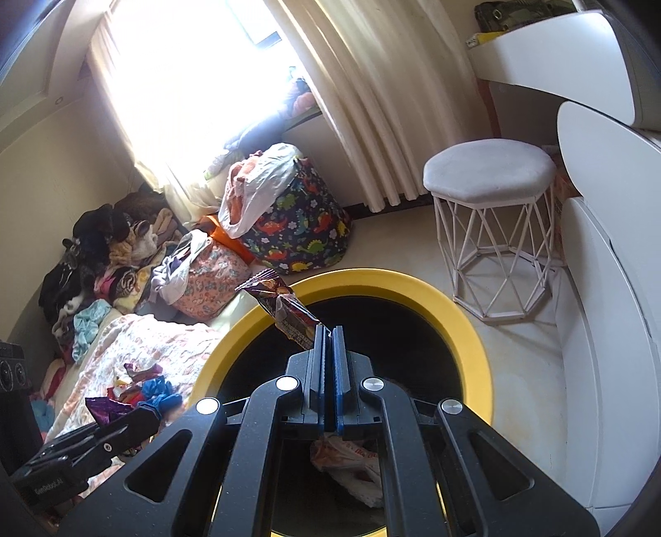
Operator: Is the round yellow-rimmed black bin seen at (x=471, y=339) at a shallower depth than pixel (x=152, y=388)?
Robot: yes
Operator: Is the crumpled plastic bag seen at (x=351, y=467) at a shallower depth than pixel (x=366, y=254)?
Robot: yes
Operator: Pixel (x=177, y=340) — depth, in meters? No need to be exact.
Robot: 0.38 meters
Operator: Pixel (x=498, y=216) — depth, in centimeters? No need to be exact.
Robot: 90 centimeters
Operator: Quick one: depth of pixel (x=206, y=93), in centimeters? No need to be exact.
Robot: 130 centimeters
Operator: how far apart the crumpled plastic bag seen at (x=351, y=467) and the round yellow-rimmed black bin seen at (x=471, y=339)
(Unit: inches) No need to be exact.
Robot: 10 inches
